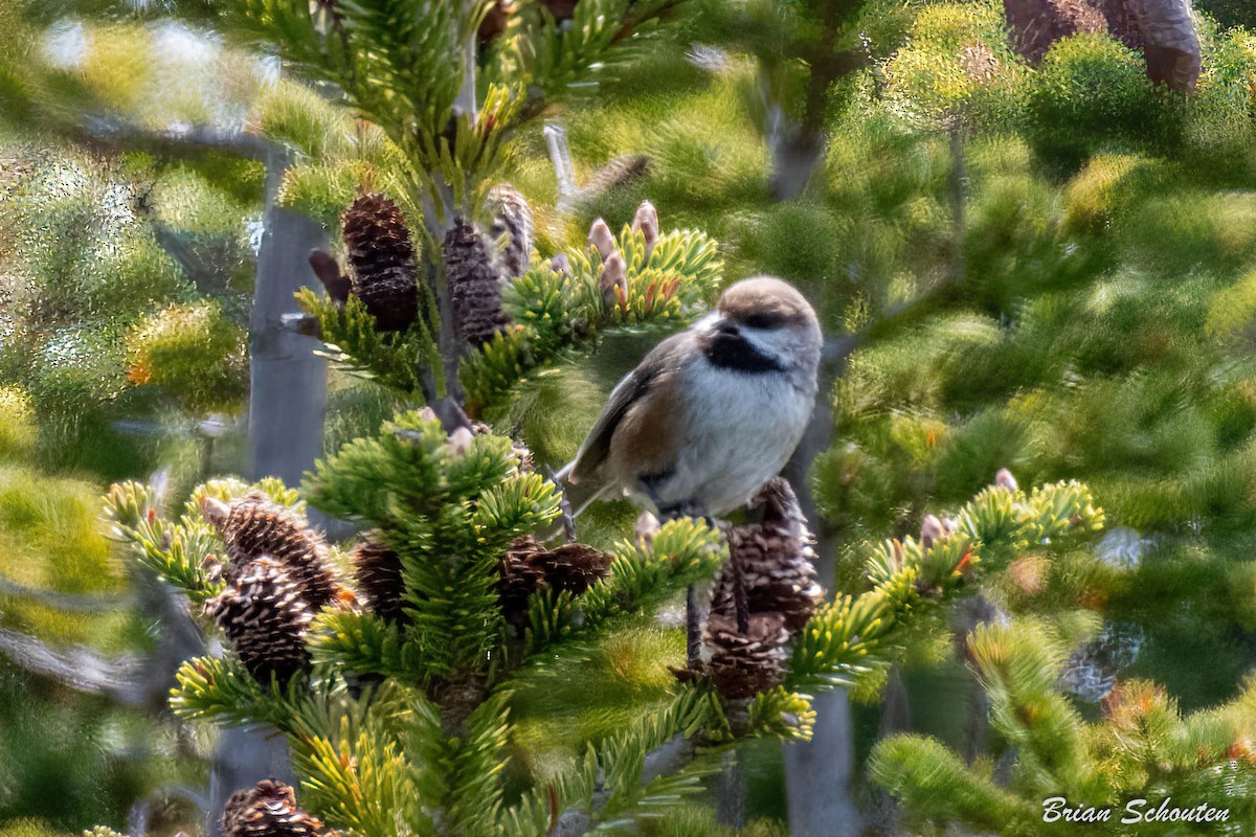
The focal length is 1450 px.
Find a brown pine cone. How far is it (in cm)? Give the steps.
Position in the image: (771, 561)
Edge pixels: (766, 611), (779, 477)
Size in the image = sqrt((779 - 766)**2 + (611 - 477)**2) = 135 px
Physical size ~ 3.6 cm
Distance = focal length * physical size / size in the image = 1450 * 3.6 / 135 = 38.7 cm
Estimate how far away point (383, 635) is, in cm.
34.4
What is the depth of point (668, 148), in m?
0.712
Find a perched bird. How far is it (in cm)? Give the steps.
Position in the image: (710, 407)
Edge pixels: (595, 497), (812, 312)
Size in the image = sqrt((812 - 595)**2 + (497 - 312)**2) = 285 px
Physical size ~ 10.5 cm
Distance = focal length * physical size / size in the image = 1450 * 10.5 / 285 = 53.4 cm
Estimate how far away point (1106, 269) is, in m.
0.755
